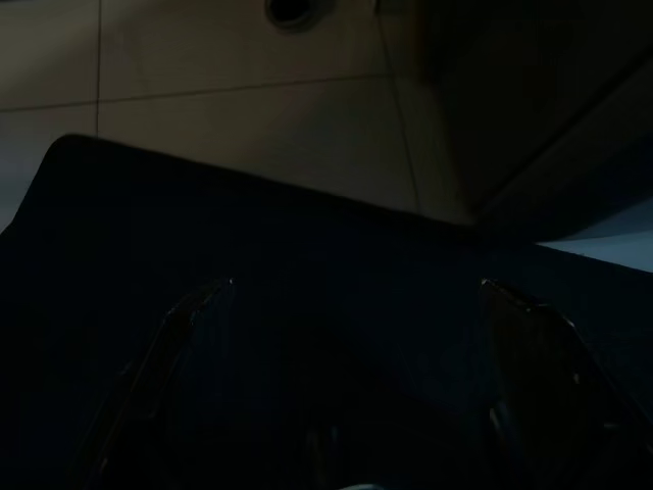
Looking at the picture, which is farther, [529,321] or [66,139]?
[66,139]

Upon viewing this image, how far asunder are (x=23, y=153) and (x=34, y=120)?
7.5 cm

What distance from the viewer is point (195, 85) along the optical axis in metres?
0.889

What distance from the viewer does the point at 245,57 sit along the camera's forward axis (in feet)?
2.977

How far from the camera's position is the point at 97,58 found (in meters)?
0.903

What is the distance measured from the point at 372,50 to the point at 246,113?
314 mm

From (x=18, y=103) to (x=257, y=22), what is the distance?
1.729ft

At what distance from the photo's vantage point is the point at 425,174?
85.7cm

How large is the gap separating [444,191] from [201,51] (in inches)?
23.55

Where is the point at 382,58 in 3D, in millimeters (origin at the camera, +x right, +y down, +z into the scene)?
(125, -404, 924)

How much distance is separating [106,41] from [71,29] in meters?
0.082

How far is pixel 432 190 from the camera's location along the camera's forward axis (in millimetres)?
848

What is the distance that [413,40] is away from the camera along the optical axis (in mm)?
929

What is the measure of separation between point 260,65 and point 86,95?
370mm

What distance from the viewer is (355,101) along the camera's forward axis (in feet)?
2.927

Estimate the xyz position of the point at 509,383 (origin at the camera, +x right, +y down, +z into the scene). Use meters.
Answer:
(0.043, 0.033, 0.096)

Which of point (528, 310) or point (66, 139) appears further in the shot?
point (66, 139)

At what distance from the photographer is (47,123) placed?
860 millimetres

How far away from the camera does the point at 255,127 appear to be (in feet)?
2.848

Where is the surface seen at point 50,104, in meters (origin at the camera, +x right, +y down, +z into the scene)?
(-0.570, -0.285, 0.872)
